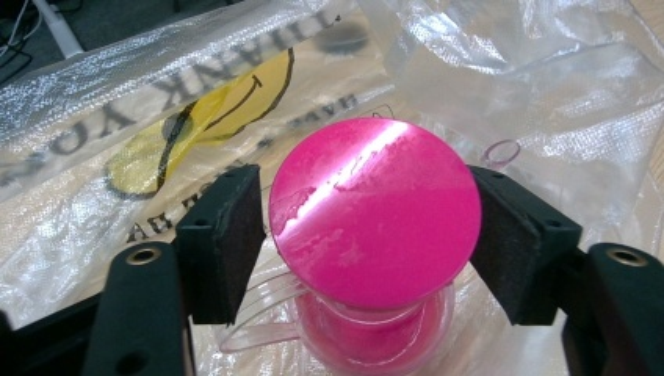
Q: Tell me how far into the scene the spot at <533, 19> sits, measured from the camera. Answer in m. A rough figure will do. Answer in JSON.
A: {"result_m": 0.12}
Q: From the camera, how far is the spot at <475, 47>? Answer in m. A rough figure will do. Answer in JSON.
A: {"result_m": 0.13}
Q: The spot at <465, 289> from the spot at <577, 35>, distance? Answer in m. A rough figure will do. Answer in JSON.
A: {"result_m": 0.12}
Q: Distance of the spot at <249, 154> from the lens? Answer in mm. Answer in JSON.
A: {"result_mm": 225}
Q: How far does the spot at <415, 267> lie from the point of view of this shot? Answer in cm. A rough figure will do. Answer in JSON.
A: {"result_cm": 7}
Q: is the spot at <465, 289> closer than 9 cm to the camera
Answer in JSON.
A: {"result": false}
